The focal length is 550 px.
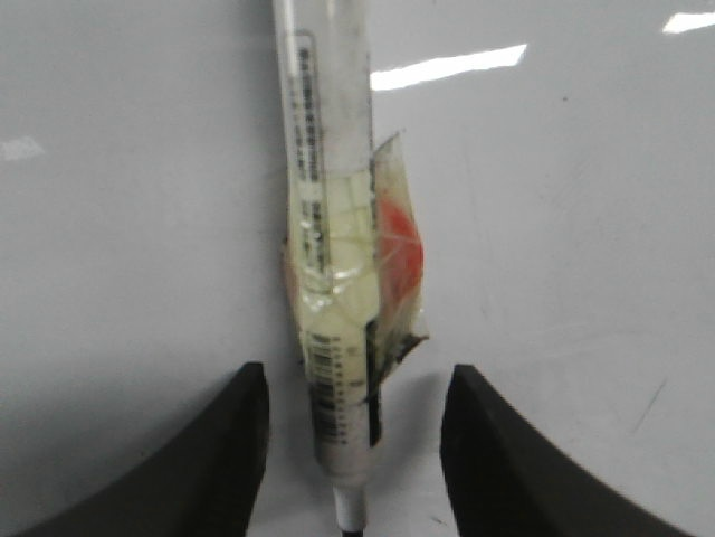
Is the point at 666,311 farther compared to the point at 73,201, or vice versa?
the point at 666,311

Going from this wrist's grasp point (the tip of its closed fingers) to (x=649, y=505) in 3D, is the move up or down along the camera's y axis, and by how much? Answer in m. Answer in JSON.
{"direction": "down", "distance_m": 0.039}

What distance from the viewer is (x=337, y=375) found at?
104 mm

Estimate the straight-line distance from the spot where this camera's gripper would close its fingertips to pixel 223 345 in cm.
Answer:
3.3

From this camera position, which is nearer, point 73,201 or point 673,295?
point 73,201

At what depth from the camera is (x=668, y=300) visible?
138mm

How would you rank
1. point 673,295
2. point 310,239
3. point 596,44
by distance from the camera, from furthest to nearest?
point 673,295 > point 596,44 > point 310,239

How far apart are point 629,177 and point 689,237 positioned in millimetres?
23

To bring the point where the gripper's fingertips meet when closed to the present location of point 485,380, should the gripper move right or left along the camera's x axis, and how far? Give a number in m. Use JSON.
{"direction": "right", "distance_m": 0.025}

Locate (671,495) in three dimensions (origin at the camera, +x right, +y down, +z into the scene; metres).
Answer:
(0.088, 0.070, 0.156)

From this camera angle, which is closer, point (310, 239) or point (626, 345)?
point (310, 239)

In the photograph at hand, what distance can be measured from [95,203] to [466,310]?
0.278 feet

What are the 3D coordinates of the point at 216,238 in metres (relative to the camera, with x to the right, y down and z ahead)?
(-0.030, -0.002, 0.118)

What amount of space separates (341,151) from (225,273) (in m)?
0.045

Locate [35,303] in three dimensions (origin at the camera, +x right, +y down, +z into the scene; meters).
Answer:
(-0.068, 0.012, 0.117)

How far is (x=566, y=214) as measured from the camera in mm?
127

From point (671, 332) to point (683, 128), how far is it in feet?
0.168

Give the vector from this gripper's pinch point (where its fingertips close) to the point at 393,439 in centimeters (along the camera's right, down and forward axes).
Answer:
(0.9, 1.5, 2.2)

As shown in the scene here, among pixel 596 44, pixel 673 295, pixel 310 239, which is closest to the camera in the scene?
pixel 310 239

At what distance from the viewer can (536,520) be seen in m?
0.067

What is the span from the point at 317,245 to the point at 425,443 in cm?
7.1

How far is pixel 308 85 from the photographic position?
8.8cm

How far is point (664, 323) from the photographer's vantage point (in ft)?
0.457

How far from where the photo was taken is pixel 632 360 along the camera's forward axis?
141 millimetres

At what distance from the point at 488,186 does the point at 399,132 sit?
0.94 inches

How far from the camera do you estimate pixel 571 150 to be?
123mm

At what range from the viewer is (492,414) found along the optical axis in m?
0.092
